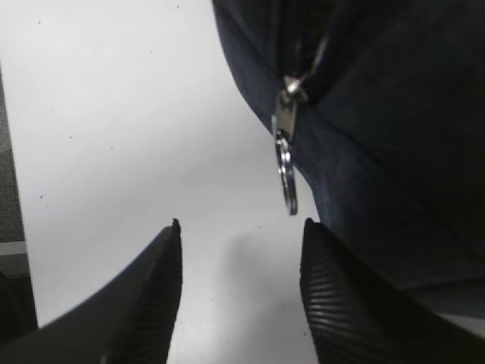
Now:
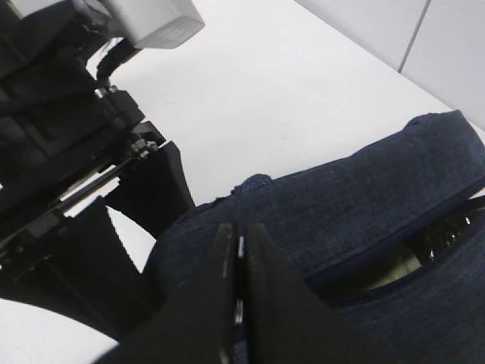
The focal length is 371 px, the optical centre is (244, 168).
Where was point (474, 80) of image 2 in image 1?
out of view
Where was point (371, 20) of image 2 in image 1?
out of view
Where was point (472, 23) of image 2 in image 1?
out of view
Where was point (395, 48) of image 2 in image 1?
out of view
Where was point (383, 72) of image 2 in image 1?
out of view
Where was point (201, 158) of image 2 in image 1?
out of view
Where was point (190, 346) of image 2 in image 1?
on the gripper
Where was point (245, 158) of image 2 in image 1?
out of view
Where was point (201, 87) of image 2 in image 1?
out of view
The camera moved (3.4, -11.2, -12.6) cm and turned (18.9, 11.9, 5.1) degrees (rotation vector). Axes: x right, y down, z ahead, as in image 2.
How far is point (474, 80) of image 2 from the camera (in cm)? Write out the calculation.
Same point in image 1: out of view, so can't triangulate
Depth by eye ≈ 46.9 cm
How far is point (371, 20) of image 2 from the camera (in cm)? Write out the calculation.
Same point in image 1: out of view, so can't triangulate
Depth by eye ≈ 57.3 cm
